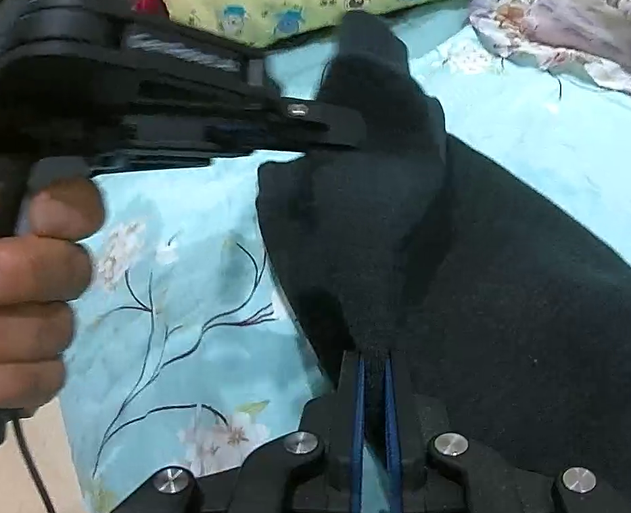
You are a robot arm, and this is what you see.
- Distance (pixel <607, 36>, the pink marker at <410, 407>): No pink marker in view
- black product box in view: No
